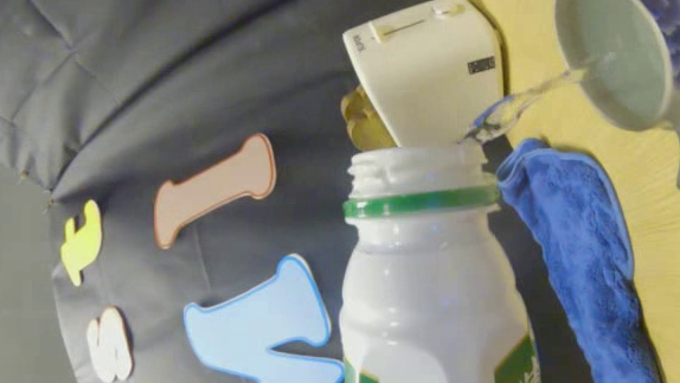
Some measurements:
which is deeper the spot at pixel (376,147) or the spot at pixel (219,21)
spot at pixel (219,21)
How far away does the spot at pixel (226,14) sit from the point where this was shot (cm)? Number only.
74
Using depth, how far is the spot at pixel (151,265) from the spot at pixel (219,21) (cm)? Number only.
61
